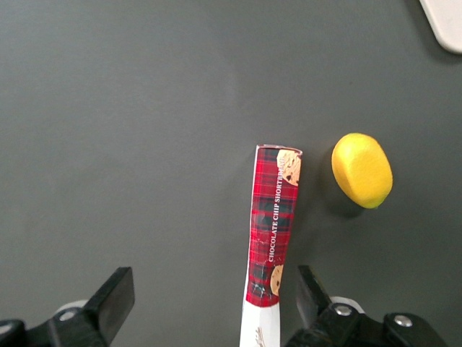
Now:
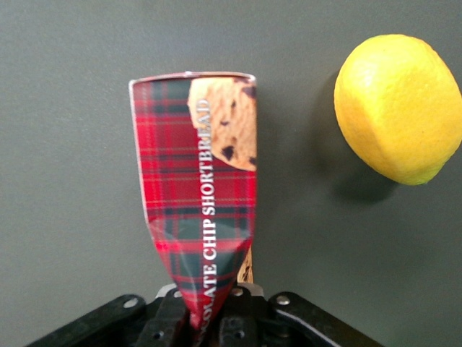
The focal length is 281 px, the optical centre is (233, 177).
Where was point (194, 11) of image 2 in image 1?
[263, 109]
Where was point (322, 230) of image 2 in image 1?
[320, 231]
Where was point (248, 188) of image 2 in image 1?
[291, 196]
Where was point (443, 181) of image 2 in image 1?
[390, 209]
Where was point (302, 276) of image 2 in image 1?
[307, 257]
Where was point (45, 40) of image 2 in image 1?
[186, 116]
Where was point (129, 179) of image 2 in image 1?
[217, 191]
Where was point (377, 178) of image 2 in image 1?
[353, 204]
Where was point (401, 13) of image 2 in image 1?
[368, 119]
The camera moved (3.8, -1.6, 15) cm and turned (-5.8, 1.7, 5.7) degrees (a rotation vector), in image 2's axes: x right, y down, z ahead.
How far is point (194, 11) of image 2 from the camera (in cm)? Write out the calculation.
In image 1: (263, 109)
Lens distortion: small
Without the rotation = (263, 109) rotated by (5.8, -1.7, -5.7) degrees = (247, 76)
Shift in y = 76 − 11 = 65 px
Pixels from centre = 76 − 177 = -101 px
Depth = (focal length × move down − pixels from centre × move ahead) / shift = (281 × (-1.6) − (-101) × 15) / 65 = (-449.6 − (-1515)) / 65 = 1065.4 / 65 = 16.4 cm
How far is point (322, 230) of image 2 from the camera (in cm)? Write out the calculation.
In image 1: (320, 231)
Lens distortion: small
Without the rotation = (320, 231) rotated by (5.8, -1.7, -5.7) degrees = (313, 193)
Shift in y = 193 − 230 = -37 px
Pixels from centre = 193 − 177 = 16 px
Depth = (focal length × move down − pixels from centre × move ahead) / shift = (281 × (-1.6) − 16 × 15) / (-37) = (-449.6 − 240) / (-37) = -689.6 / (-37) = 18.6 cm
